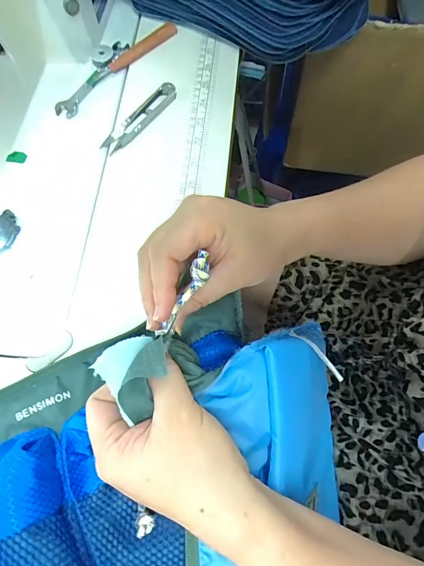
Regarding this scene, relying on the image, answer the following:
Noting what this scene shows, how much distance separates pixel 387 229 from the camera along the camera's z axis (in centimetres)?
29.4

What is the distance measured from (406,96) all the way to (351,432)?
1.414 feet

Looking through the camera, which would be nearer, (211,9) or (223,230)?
(223,230)

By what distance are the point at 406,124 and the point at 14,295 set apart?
0.549m

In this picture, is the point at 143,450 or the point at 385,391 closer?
the point at 143,450

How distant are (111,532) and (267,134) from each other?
0.621 m

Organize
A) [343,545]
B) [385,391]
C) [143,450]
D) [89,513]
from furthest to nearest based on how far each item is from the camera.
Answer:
[385,391]
[89,513]
[343,545]
[143,450]

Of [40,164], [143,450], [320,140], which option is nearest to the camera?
[143,450]

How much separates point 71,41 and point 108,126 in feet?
0.361

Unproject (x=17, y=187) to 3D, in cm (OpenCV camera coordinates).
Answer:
(-19.1, -9.4, 35.4)

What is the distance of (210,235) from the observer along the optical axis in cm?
21.0

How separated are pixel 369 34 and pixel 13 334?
0.496m

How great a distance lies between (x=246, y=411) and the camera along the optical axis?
0.233m

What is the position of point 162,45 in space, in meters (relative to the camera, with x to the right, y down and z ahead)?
(-0.060, -0.287, 0.435)

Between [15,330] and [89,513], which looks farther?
[15,330]

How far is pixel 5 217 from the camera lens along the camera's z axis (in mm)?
334

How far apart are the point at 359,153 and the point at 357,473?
1.541 feet

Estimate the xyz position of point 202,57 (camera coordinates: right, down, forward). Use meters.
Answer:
(-0.011, -0.262, 0.419)

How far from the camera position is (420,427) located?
28.7 centimetres

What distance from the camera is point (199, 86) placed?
1.314ft

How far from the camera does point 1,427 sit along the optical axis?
252mm

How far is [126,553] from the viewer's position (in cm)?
22.8

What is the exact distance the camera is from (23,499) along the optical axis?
0.208 m
